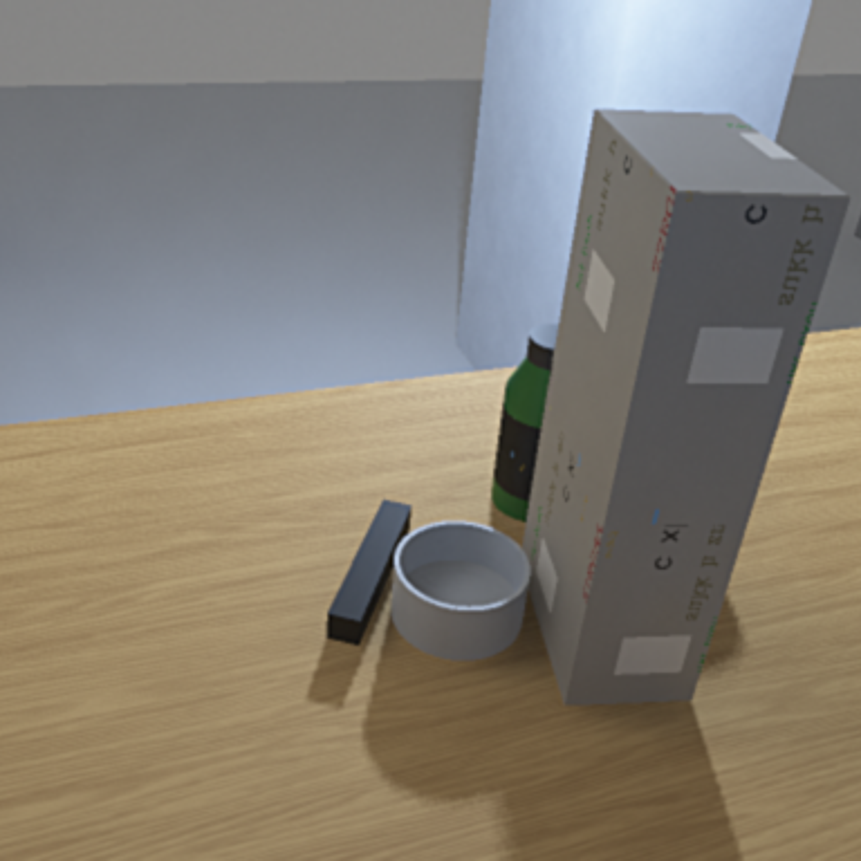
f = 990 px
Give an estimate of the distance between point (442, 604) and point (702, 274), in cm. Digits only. 20
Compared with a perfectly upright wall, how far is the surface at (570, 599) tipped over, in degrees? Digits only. 0
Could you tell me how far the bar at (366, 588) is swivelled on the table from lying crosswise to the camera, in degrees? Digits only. 76
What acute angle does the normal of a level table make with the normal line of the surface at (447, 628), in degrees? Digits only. 90
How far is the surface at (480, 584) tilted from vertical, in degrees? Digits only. 90
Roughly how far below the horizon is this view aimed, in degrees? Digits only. 32
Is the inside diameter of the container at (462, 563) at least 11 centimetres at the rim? No.
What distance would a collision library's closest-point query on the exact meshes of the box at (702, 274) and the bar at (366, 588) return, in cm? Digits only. 6
